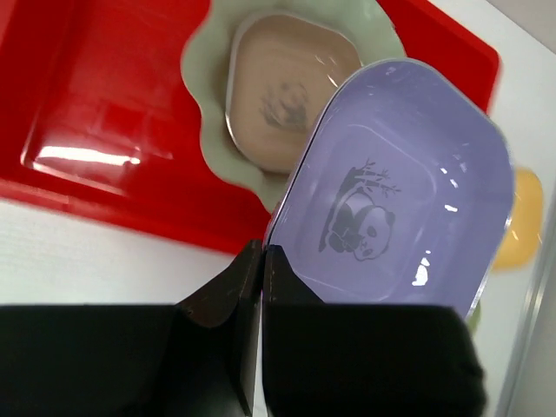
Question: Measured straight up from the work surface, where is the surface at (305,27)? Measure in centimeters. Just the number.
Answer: 3.9

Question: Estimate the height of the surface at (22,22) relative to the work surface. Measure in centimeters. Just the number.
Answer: 6.2

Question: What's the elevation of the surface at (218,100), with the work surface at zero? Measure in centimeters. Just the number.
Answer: 5.3

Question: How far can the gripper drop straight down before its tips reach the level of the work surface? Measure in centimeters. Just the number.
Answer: 20.5

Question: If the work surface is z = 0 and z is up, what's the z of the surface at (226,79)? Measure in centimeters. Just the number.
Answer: 4.7

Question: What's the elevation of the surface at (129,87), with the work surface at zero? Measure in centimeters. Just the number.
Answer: 0.0

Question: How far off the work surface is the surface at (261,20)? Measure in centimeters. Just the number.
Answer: 4.4

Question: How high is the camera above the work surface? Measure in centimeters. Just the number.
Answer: 34.3

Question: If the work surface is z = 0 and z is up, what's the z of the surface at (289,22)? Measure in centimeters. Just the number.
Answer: 4.0

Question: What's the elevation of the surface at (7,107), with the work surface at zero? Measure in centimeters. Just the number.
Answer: 4.9

